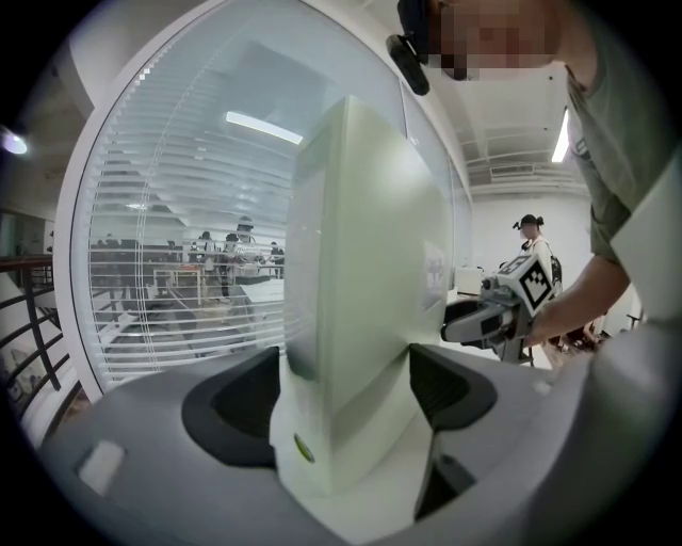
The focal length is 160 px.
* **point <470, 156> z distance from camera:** 1.73 m
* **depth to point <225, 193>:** 0.26 m
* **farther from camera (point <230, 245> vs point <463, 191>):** point <463, 191>
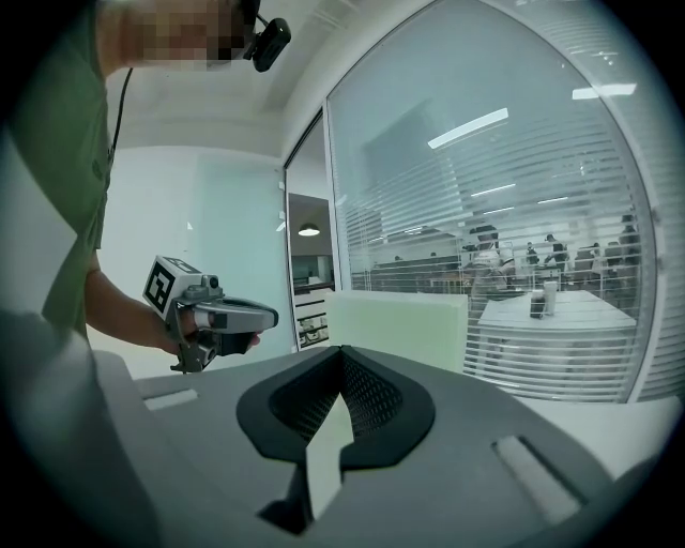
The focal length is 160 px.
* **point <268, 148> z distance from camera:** 1.27 m
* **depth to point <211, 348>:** 0.18 m
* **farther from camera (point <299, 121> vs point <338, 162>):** point <299, 121>
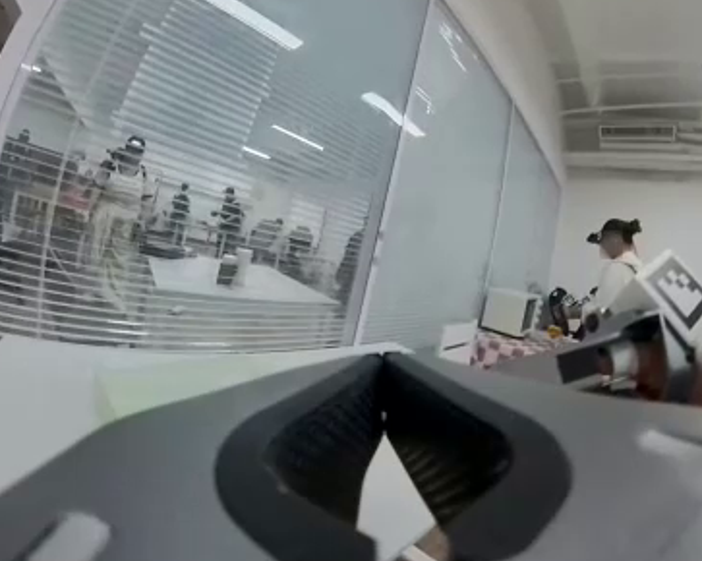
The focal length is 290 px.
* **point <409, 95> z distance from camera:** 0.86 m
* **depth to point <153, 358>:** 0.57 m
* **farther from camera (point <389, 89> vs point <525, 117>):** point <525, 117>
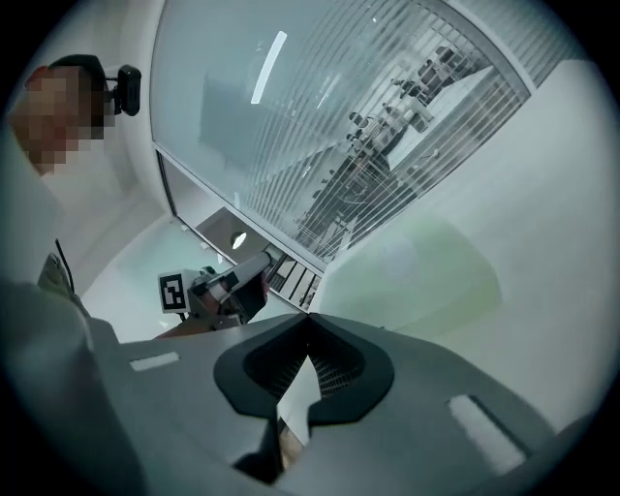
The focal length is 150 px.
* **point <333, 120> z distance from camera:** 0.33 m
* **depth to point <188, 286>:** 0.16 m
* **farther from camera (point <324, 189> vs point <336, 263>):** point <336, 263>
